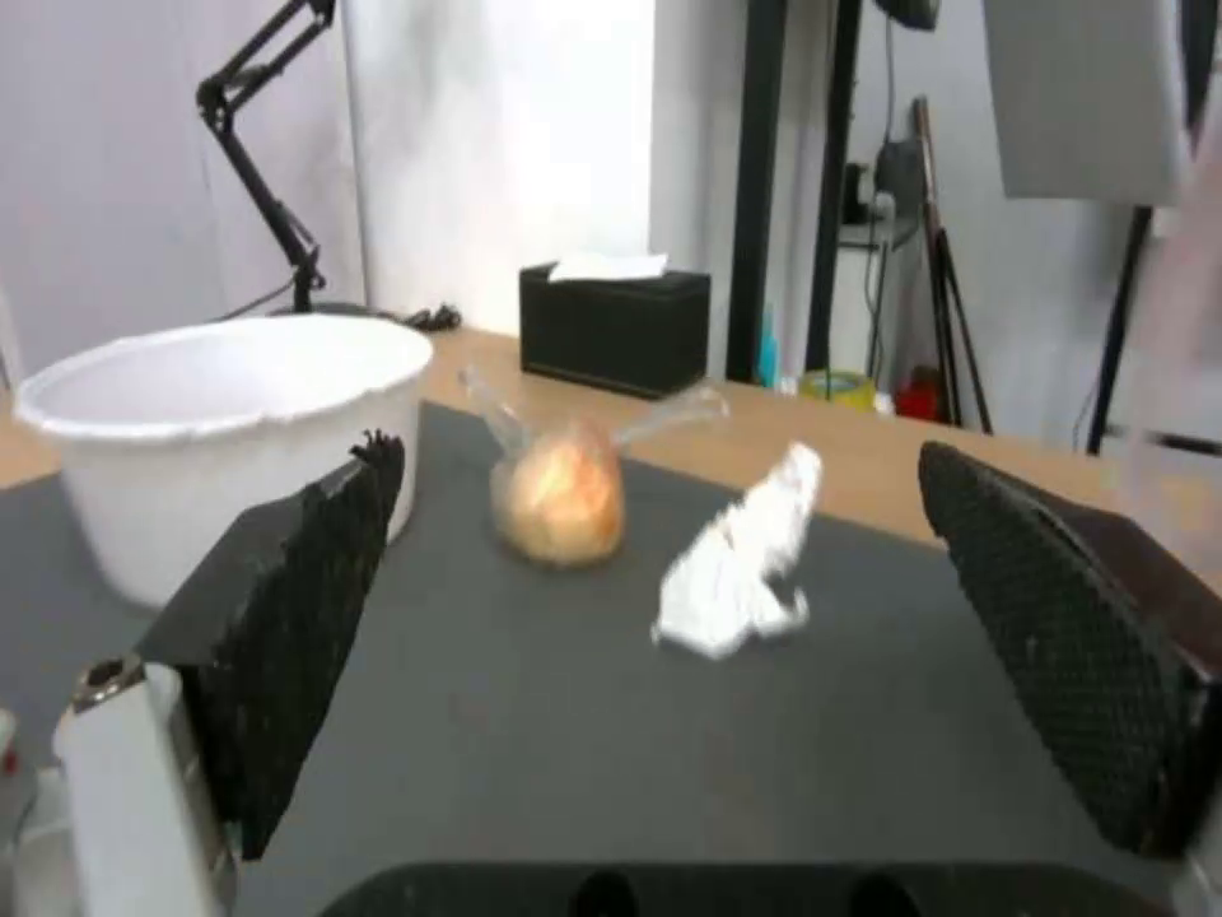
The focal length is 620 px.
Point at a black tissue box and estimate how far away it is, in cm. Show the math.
Pixel: (621, 335)
Edges: (520, 326), (707, 337)
Size in pixels = sqrt((707 - 520)**2 + (337 - 326)**2) = 187 px
Physical size ~ 23.2 cm
Depth = focal length * physical size / size in pixels = 620 * 23.2 / 187 = 76.9 cm
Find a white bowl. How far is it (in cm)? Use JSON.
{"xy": [180, 428], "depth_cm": 31.1}
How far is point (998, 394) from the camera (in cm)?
260.7
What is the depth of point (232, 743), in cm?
7.2
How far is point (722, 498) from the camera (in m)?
0.496
